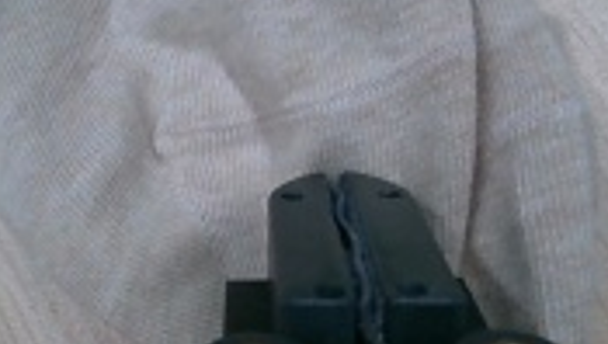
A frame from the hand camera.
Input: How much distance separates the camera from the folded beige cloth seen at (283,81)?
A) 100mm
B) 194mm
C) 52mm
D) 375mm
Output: A) 100mm
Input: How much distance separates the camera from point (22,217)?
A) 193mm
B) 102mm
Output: B) 102mm
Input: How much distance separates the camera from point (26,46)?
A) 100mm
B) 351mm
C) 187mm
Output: A) 100mm
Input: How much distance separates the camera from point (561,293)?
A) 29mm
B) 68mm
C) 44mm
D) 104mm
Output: D) 104mm
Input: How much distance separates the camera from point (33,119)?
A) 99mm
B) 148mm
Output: A) 99mm
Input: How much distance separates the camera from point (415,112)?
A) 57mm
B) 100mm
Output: B) 100mm
